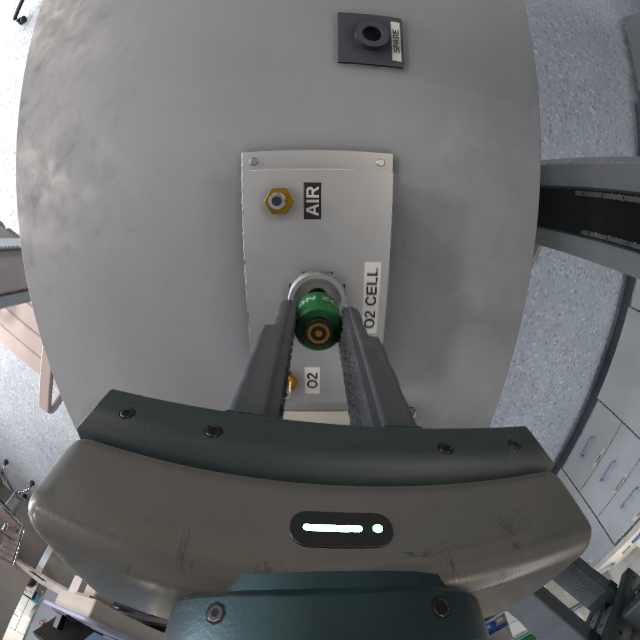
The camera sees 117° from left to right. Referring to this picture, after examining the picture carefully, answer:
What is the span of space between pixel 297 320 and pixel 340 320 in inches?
1.03

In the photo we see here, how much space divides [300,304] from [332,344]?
1.37 inches

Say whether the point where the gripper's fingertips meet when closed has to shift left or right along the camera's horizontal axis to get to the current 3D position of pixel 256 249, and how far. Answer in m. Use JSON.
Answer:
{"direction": "left", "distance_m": 0.047}

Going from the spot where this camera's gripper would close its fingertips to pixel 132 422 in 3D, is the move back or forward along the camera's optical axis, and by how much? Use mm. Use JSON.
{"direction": "back", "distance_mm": 144}

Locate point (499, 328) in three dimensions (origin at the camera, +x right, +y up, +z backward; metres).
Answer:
(0.213, -0.010, -0.328)

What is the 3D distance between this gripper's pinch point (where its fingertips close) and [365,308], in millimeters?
57

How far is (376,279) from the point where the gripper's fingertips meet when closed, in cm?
6.5

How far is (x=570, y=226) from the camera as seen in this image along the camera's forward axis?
55.9 centimetres

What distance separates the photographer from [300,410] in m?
0.360

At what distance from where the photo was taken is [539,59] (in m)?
0.795

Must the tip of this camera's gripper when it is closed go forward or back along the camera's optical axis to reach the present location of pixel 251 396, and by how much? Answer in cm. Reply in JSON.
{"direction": "back", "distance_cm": 10.8}

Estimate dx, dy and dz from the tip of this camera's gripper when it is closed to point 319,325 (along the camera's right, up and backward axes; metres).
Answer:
(0.001, -0.003, 0.024)

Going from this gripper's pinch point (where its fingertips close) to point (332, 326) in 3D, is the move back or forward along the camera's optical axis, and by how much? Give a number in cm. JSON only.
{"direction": "back", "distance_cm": 2.0}

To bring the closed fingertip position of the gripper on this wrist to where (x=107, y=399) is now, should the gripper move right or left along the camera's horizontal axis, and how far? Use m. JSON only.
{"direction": "left", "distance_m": 0.057}

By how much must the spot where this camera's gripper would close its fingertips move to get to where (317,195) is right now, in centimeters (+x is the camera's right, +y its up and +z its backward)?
(-0.1, 9.2, -0.9)

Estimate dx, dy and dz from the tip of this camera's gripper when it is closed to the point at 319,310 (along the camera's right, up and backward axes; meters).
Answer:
(0.001, 0.006, 0.022)

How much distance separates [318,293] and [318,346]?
38mm

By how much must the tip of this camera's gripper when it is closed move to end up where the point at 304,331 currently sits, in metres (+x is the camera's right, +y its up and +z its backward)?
(-0.008, -0.007, 0.022)

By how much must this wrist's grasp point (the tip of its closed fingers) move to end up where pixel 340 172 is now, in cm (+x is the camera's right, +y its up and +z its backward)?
(1.6, 10.8, -0.3)

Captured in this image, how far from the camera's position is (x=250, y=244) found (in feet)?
0.753
